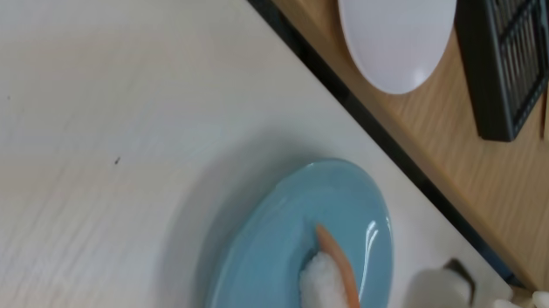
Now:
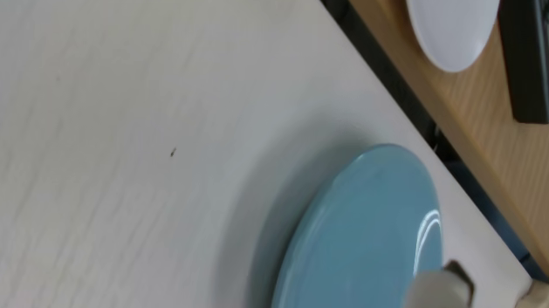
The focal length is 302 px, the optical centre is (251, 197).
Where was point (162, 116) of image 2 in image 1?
[319, 123]
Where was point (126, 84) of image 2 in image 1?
[300, 98]
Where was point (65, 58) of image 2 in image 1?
[270, 79]
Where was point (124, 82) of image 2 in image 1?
[299, 97]
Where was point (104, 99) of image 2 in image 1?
[286, 109]
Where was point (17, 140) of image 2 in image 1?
[237, 134]
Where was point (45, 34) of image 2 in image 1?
[262, 63]
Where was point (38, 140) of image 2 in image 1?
[247, 135]
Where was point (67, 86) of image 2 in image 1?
[268, 99]
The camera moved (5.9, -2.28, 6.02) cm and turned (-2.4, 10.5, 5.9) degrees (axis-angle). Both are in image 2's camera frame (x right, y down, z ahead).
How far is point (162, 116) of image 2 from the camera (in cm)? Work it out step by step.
Match in image 1: (319, 123)
Lens distortion: small
With the camera's turn undone = (319, 123) rotated by (2.4, -10.5, -5.9) degrees = (255, 107)
Shift in x = 255 − 162 = 93 px
Pixels from centre = 255 − 251 = 4 px
Depth = (focal length × move right − pixels from centre × move ahead) / shift = (302 × 5.9 − 4 × 6.02) / 93 = (1781.8 − 24.08) / 93 = 1757.72 / 93 = 18.9 cm
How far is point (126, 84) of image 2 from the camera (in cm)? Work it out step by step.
Match in image 1: (300, 98)
Lens distortion: small
With the camera's turn undone = (300, 98) rotated by (2.4, -10.5, -5.9) degrees = (234, 83)
Shift in x = 234 − 126 = 108 px
Pixels from centre = 234 − 251 = -17 px
Depth = (focal length × move right − pixels from centre × move ahead) / shift = (302 × 5.9 − (-17) × 6.02) / 108 = (1781.8 − (-102.34)) / 108 = 1884.14 / 108 = 17.4 cm
